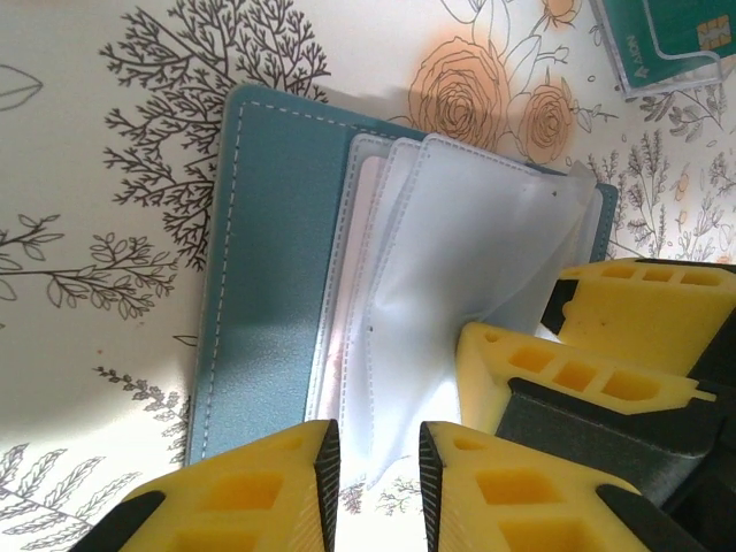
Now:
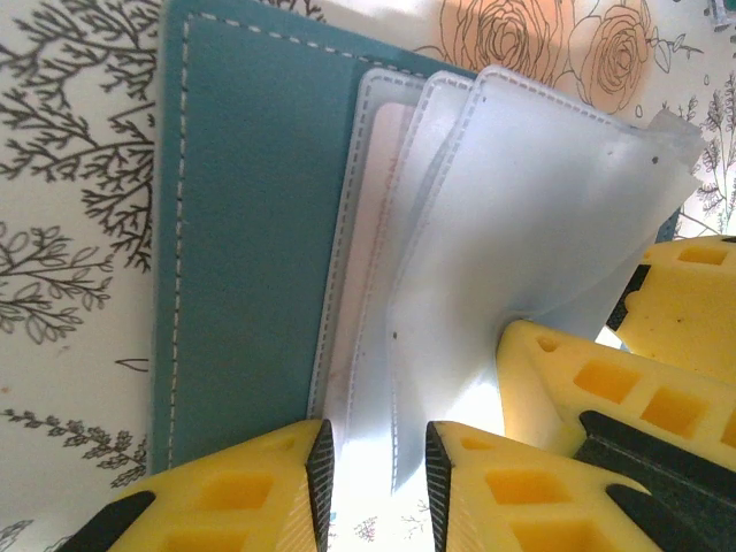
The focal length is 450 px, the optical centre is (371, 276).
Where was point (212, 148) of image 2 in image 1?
[251, 186]
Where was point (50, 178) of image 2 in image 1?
[144, 204]
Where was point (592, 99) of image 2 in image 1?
[529, 152]
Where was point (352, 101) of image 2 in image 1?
[346, 155]
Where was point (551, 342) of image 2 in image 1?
[494, 336]
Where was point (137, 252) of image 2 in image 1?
[194, 256]
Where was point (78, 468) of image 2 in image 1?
[140, 418]
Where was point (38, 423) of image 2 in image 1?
[117, 379]
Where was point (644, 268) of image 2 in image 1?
[572, 282]
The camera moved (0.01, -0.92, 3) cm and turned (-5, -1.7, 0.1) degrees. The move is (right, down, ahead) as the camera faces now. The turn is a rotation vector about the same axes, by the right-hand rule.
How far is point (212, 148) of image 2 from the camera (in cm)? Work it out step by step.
In image 1: (251, 186)
Lens distortion: small
With the camera's turn undone = (251, 186) rotated by (5, 1.7, -0.1) degrees = (263, 145)
Disparity in x = 263 − 212 = 51 px
Pixels from centre = 263 − 371 = -108 px
Depth = (focal length × move right − pixels from centre × move ahead) ÷ disparity = (450 × 0.01 − (-108) × 3) ÷ 51 = (4.5 − (-324)) ÷ 51 = 328.5 ÷ 51 = 6.4 cm
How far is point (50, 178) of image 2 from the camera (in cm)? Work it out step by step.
In image 1: (144, 204)
Lens distortion: small
With the camera's turn undone = (144, 204) rotated by (5, 1.7, -0.1) degrees = (156, 165)
Disparity in x = 156 − 50 = 106 px
Pixels from centre = 156 − 371 = -215 px
Depth = (focal length × move right − pixels from centre × move ahead) ÷ disparity = (450 × 0.01 − (-215) × 3) ÷ 106 = (4.5 − (-645)) ÷ 106 = 649.5 ÷ 106 = 6.1 cm
